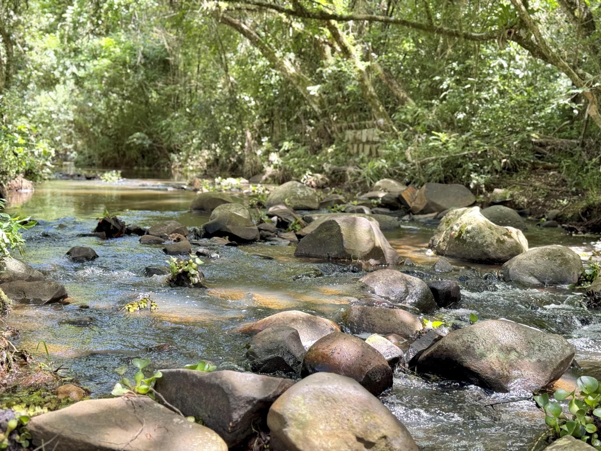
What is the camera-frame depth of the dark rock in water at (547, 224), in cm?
932.0
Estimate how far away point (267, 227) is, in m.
8.195
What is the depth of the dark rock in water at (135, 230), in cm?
785.5
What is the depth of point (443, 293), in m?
4.797
